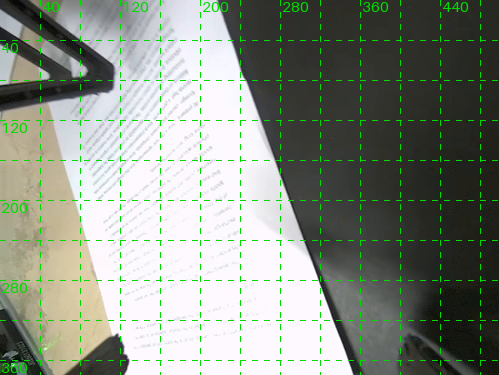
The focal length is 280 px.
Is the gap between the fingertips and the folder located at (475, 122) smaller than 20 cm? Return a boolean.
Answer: True
